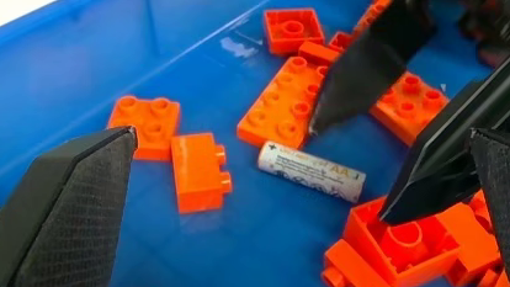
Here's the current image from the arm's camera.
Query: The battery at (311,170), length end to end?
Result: 4.5 cm.
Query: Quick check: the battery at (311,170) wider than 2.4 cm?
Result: Nope.
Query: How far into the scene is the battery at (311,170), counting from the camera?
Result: 20.1 cm.
